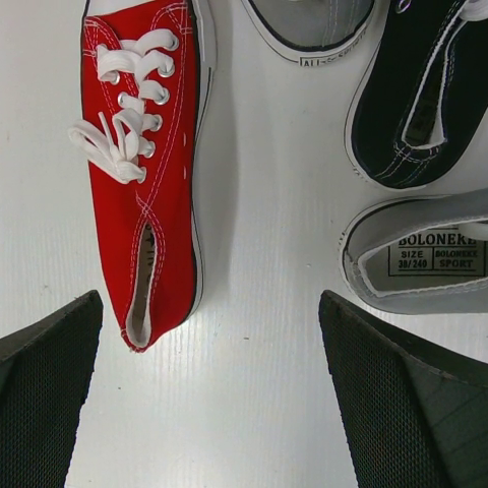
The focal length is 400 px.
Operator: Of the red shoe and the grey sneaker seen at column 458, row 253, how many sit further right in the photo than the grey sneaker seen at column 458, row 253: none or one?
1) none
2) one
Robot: 1
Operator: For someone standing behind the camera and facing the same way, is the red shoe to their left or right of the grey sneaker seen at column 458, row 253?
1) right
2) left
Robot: 2
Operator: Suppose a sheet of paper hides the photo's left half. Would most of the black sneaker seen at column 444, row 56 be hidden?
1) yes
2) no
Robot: 2
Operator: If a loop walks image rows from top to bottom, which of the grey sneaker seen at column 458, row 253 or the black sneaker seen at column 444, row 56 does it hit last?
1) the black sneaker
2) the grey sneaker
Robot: 2
